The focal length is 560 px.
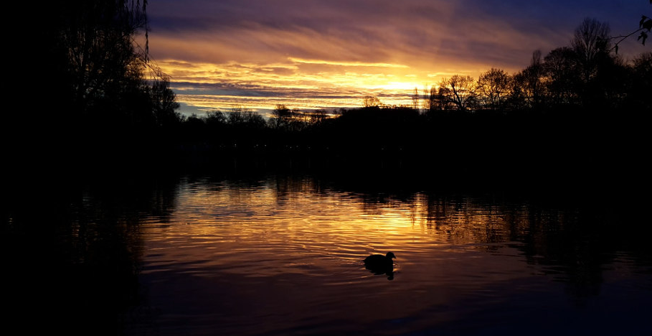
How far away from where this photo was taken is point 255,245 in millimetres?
17233

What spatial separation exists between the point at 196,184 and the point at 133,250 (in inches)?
1153

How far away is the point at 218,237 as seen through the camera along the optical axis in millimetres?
18531

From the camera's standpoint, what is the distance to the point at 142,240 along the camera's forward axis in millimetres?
17636

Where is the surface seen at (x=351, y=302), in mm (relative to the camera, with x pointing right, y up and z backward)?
(499, -2680, -11172)

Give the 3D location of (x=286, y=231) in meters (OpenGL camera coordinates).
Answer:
(-1.41, -2.27, -20.08)

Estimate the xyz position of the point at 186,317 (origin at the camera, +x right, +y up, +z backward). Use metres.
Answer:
(-2.51, -2.69, -10.11)

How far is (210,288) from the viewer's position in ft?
39.5

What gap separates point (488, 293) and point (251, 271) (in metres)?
5.64

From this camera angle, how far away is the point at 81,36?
10.6m

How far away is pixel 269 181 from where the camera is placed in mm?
51891

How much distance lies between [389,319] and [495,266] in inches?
214

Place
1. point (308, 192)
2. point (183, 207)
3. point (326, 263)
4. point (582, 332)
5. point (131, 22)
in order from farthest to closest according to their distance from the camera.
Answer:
1. point (308, 192)
2. point (183, 207)
3. point (326, 263)
4. point (131, 22)
5. point (582, 332)

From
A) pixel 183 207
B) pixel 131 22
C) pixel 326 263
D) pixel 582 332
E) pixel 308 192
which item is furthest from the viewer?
pixel 308 192

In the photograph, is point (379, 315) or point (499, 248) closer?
point (379, 315)

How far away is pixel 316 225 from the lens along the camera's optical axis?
21.8 metres

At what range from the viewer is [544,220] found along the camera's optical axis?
23.8 meters

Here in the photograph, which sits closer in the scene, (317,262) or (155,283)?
(155,283)

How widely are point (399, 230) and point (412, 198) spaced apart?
1353 cm

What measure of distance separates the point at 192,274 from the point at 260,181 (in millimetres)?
38546

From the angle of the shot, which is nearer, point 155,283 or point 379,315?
point 379,315

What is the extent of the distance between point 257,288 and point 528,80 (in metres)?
68.9

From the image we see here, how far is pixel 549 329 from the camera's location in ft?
32.0
